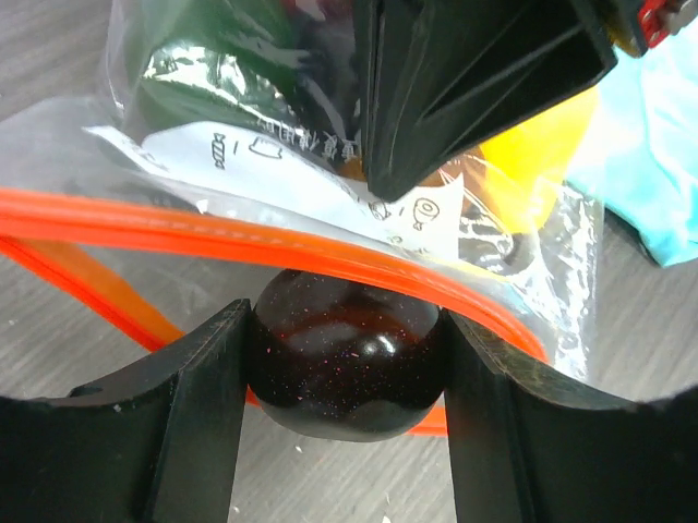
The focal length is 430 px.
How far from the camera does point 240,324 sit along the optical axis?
127 mm

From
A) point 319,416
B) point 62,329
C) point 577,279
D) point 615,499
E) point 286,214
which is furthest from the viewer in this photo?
point 577,279

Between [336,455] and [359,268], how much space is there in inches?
4.91

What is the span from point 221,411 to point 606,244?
0.851 feet

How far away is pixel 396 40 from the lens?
0.330 feet

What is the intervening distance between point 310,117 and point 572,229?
0.178 meters

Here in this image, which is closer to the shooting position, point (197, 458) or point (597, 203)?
point (197, 458)

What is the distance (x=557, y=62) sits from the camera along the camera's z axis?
0.117m

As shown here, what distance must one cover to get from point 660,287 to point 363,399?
0.263m

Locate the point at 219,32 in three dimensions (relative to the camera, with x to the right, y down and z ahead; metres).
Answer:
(-0.047, -0.084, 0.155)

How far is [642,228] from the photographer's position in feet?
0.855

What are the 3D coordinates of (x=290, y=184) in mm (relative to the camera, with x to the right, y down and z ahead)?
(-19, -25, 135)

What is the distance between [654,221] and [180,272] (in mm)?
273

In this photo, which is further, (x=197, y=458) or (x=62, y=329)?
(x=62, y=329)

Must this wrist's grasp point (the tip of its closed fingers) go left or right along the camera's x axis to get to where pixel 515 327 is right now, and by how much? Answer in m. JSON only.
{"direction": "right", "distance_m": 0.054}

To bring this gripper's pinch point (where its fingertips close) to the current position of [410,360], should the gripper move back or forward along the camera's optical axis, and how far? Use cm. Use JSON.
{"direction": "back", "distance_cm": 3.5}

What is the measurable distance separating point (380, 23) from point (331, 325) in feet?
0.260

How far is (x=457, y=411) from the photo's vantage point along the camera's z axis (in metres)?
0.114

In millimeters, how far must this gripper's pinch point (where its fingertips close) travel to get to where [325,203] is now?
38

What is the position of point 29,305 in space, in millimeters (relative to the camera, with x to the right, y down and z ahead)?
(-128, 17, 169)

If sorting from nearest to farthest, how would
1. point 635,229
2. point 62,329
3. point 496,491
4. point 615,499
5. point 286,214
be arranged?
point 615,499, point 496,491, point 286,214, point 62,329, point 635,229

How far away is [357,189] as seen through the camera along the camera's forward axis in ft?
0.505

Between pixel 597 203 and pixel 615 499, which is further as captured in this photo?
pixel 597 203

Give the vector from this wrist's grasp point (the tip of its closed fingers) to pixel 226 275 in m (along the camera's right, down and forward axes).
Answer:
(-0.054, -0.012, 0.045)

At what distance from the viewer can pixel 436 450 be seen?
0.694ft

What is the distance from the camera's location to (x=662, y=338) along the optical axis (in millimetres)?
271

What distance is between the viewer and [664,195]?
0.862ft
